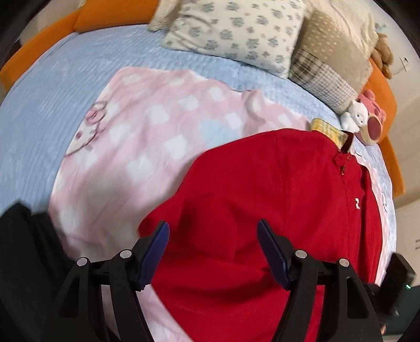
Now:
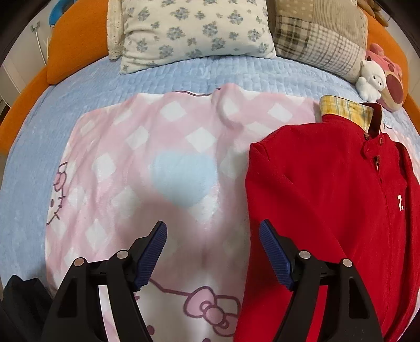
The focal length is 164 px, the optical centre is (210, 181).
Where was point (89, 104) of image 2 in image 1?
[131, 60]
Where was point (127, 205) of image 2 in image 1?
[178, 149]
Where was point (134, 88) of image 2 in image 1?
[181, 63]
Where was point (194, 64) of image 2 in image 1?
[228, 64]
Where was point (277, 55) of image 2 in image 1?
[287, 77]
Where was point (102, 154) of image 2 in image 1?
[155, 104]
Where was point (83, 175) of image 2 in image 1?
[131, 116]
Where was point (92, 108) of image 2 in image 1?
[135, 65]
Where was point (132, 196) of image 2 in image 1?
[183, 144]
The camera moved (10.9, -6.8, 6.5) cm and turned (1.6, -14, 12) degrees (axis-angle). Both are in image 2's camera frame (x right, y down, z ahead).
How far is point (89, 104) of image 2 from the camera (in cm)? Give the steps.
Same point in image 1: (131, 60)
Lens distortion: too large to triangulate
Depth by eye ≈ 27.3 cm
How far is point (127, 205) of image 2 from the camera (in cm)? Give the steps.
Same point in image 1: (178, 149)
Lens distortion: too large to triangulate
Depth by eye ≈ 18.9 cm
